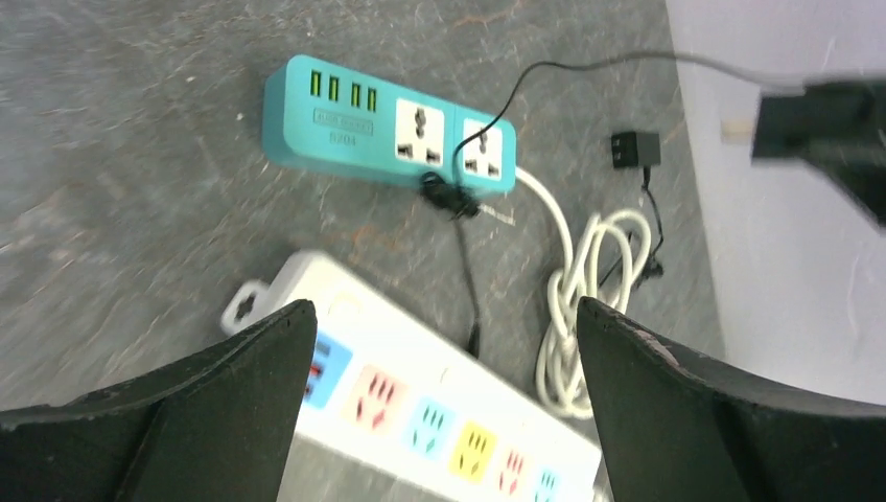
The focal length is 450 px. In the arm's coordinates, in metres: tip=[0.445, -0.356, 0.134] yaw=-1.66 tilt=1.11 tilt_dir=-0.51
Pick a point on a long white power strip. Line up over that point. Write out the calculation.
Long white power strip: at (407, 407)
Going straight down, the gripper lands at: (325, 302)
Gap right in the image ≈ 0.051 m
Gap up in the image ≈ -0.060 m
Image right, in the arm's axes = (cos(yaw), sin(yaw)) = (cos(-1.66), sin(-1.66)) = (-0.089, -0.996)
Image up, in the arm's axes = (-sin(yaw), cos(yaw)) = (0.996, -0.089)
Move = gap right · image right + gap up · image up = 0.051 · (-0.089, -0.996) + (-0.060) · (0.996, -0.089) = (-0.064, -0.045) m
Target = tip + move = (0.445, -0.356) + (-0.064, -0.045) = (0.381, -0.401) m
Distance to move = √((-0.064)² + (-0.045)²) = 0.078 m
Already lined up (within 0.02 m)? 0.078 ≥ 0.02, so no
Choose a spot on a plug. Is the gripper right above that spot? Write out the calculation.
Plug: at (635, 145)
Going straight down, the gripper lands at: (325, 302)
Gap right in the image ≈ 0.318 m
Gap up in the image ≈ 0.141 m
Image right, in the arm's axes = (cos(yaw), sin(yaw)) = (cos(-1.66), sin(-1.66)) = (-0.089, -0.996)
Image up, in the arm's axes = (-sin(yaw), cos(yaw)) = (0.996, -0.089)
Move = gap right · image right + gap up · image up = 0.318 · (-0.089, -0.996) + 0.141 · (0.996, -0.089) = (0.112, -0.329) m
Target = tip + move = (0.445, -0.356) + (0.112, -0.329) = (0.557, -0.685) m
Distance to move = √(0.112² + (-0.329)²) = 0.348 m
Lined up (within 0.02 m)? 0.348 ≥ 0.02, so no
